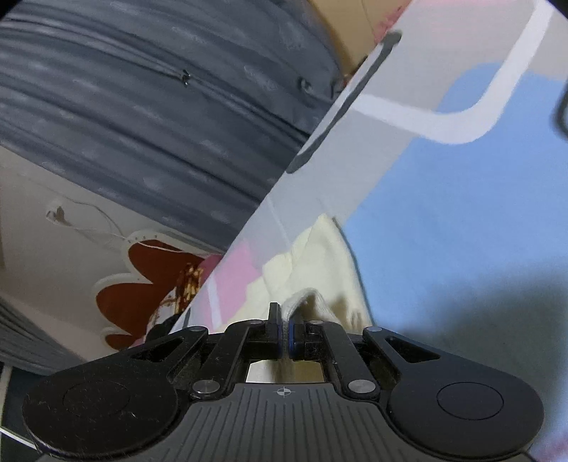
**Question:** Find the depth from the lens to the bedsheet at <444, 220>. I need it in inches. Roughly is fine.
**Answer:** 7 in.

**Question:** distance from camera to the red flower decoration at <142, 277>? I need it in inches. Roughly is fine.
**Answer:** 59 in.

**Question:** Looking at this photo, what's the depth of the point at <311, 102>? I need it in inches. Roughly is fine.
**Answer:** 39 in.

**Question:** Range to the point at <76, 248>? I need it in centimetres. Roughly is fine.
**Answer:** 134 cm.

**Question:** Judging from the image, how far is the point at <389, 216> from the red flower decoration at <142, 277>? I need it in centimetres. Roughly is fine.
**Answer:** 163 cm.

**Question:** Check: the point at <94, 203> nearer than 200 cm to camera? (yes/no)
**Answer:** Yes.

